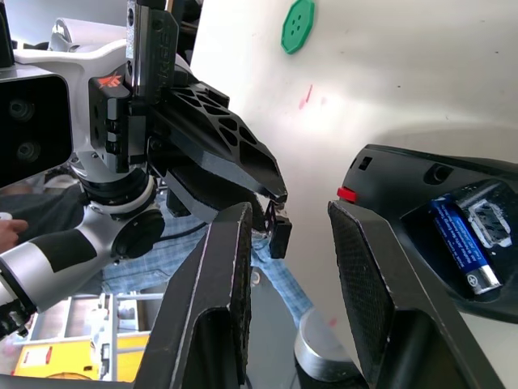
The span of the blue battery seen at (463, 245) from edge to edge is 1.1 centimeters.
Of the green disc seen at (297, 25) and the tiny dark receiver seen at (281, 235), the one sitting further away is the green disc.
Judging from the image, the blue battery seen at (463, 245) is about 3.6 centimeters long.
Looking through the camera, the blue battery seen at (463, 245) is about 11.9 centimeters away.
